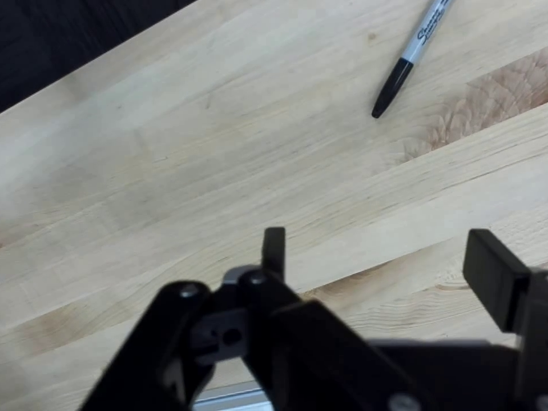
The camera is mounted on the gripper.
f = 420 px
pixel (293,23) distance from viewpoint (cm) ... 33.8
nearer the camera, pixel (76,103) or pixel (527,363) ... pixel (527,363)
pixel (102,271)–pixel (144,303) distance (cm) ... 5.4
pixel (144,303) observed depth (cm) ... 45.3
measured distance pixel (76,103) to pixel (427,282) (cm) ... 36.4
